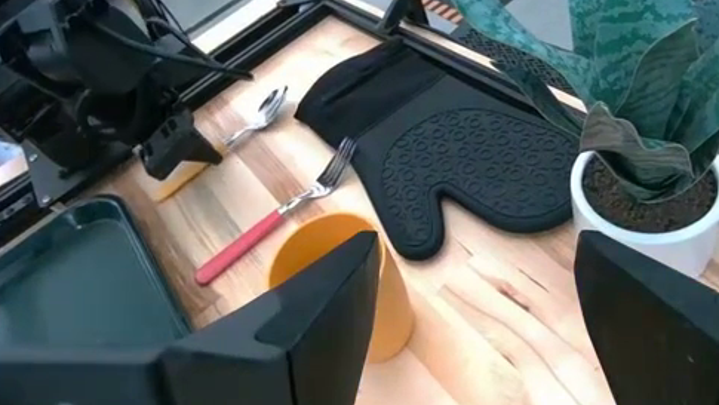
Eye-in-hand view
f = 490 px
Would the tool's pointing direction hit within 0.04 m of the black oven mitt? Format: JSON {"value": false}
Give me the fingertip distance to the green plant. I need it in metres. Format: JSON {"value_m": 0.155}
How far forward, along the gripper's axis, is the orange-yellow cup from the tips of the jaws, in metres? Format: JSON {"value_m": 0.195}
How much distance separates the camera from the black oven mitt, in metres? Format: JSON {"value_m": 0.457}
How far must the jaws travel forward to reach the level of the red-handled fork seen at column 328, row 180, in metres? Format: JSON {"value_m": 0.354}
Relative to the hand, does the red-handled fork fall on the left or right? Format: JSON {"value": "left"}
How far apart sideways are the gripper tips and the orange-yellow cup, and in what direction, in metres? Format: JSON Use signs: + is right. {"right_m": -0.081}
